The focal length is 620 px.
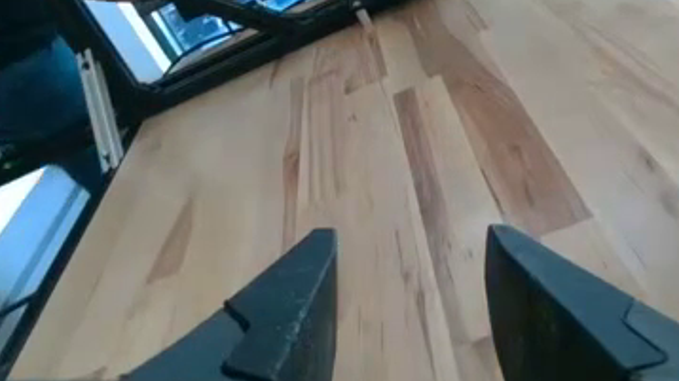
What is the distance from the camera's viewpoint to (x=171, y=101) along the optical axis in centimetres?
77.0

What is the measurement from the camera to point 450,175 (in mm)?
401

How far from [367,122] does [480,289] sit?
22.7 centimetres

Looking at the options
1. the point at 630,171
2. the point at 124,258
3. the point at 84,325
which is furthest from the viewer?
the point at 124,258

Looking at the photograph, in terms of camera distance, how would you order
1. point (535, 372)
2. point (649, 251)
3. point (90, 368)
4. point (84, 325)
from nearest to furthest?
point (535, 372) → point (649, 251) → point (90, 368) → point (84, 325)

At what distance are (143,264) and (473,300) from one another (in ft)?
0.928

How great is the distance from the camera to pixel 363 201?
1.379ft

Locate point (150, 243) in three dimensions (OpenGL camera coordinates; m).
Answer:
(-0.154, -0.043, -0.509)

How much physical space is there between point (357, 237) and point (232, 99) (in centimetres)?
35.3

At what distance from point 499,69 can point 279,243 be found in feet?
0.720

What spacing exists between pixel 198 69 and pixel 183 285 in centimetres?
42.0

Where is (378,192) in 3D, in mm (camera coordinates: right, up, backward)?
(27, -1, -422)

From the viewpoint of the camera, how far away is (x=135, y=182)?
62.7 centimetres

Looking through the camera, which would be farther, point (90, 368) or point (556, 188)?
point (90, 368)

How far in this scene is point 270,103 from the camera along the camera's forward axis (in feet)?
2.074

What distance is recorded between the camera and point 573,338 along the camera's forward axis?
2.83 inches

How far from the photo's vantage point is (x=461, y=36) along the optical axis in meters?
0.557

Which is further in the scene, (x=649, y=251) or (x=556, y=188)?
(x=556, y=188)

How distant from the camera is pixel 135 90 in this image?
2.485 ft

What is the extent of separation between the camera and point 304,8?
2.729 ft

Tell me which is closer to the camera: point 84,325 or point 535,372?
point 535,372

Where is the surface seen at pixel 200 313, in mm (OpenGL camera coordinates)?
(-89, -79, -404)
